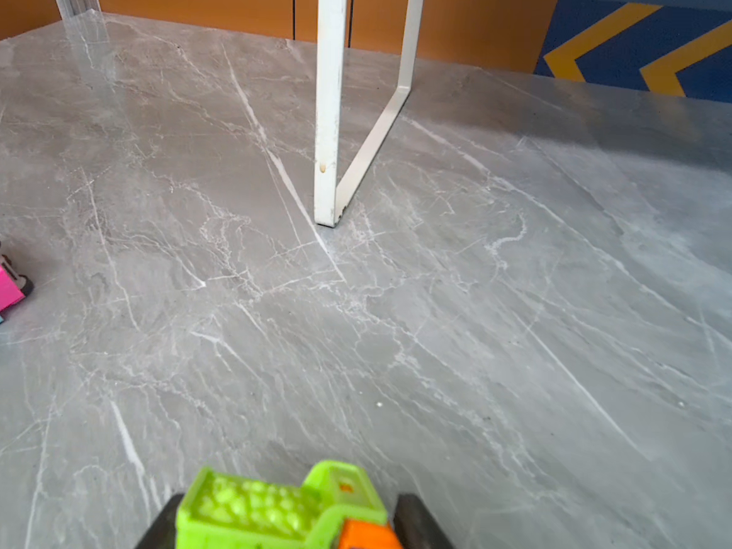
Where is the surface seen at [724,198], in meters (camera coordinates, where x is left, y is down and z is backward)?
(-0.212, -0.043, -0.298)

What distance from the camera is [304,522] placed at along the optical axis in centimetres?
7.2

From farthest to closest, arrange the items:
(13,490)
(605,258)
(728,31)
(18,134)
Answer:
(728,31) → (18,134) → (605,258) → (13,490)

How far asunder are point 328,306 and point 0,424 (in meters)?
0.138

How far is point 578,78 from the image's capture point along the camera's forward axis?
1.531 ft

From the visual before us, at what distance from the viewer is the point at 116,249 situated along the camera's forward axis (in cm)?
21.0

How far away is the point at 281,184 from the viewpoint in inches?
10.50

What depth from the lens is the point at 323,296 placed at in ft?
0.666

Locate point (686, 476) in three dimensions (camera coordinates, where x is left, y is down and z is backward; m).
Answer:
(-0.106, 0.064, -0.165)

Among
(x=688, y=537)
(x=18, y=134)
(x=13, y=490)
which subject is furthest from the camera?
(x=18, y=134)

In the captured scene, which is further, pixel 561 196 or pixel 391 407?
pixel 561 196

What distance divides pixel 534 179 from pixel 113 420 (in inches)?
10.75

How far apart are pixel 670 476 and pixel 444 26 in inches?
17.23

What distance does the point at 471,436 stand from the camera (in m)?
0.163

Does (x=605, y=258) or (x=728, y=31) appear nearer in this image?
(x=605, y=258)

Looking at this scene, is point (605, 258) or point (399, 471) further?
point (605, 258)

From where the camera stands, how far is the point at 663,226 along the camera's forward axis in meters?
0.270

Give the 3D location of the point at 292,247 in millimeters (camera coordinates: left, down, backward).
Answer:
(41, -14, -225)

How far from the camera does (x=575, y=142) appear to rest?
33.8cm

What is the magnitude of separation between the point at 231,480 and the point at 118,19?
0.614 m

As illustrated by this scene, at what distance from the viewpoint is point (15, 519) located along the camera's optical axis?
4.70 inches

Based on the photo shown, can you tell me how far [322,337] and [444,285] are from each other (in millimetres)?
68

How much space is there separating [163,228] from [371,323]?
0.420ft
